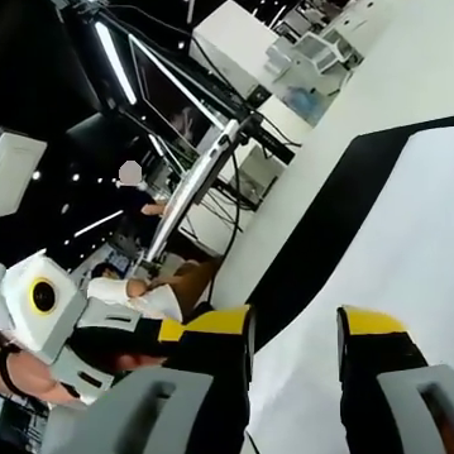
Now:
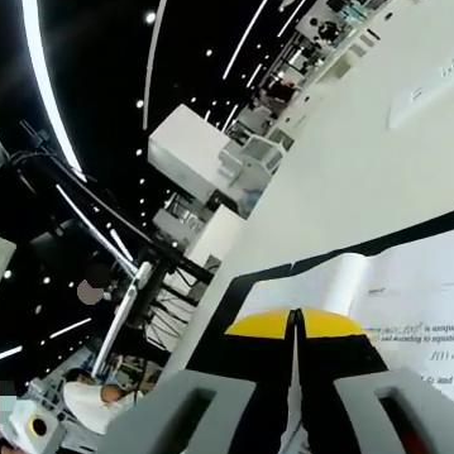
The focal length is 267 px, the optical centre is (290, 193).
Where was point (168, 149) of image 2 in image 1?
[213, 43]
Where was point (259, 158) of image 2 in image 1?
[311, 57]
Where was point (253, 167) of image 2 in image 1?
[302, 65]
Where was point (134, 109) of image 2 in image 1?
[180, 2]
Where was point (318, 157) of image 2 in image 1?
[448, 38]
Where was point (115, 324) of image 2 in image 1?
[189, 193]
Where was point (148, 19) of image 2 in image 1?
out of view
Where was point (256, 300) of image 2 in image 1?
[430, 147]
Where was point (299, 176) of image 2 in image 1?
[423, 52]
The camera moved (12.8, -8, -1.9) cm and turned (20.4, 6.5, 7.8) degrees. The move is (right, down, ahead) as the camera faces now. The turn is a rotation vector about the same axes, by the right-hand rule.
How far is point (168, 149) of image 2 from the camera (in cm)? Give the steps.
Match in image 1: (213, 43)
Lens distortion: too large to triangulate
Estimated depth ≈ 410.6 cm
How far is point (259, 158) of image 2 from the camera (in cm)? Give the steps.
Match in image 1: (311, 57)
Lens distortion: too large to triangulate
Estimated depth ≈ 340.5 cm
